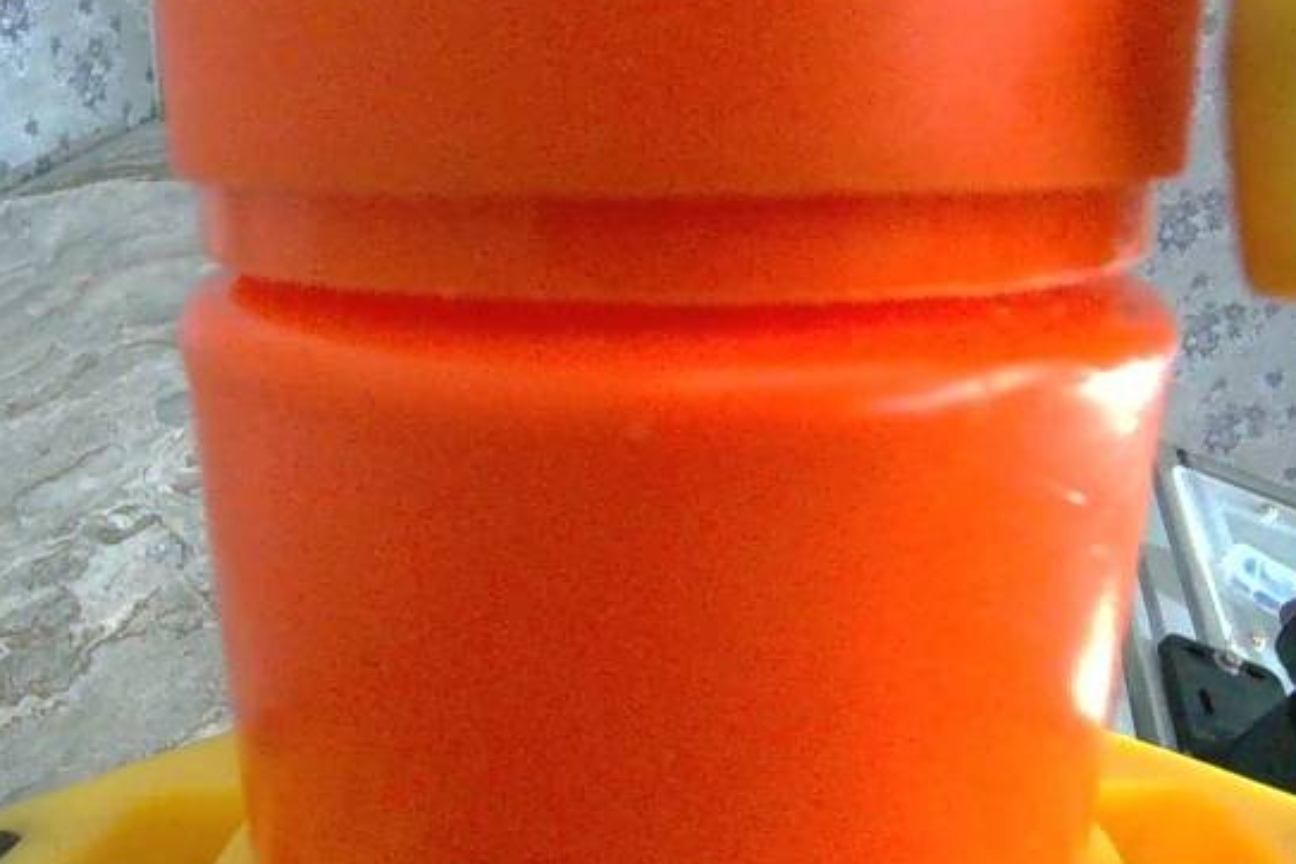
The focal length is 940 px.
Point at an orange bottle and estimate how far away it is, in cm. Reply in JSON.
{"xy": [676, 349], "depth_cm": 4.3}
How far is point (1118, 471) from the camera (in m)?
0.050
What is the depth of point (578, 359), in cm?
4.3
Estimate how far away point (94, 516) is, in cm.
40.9
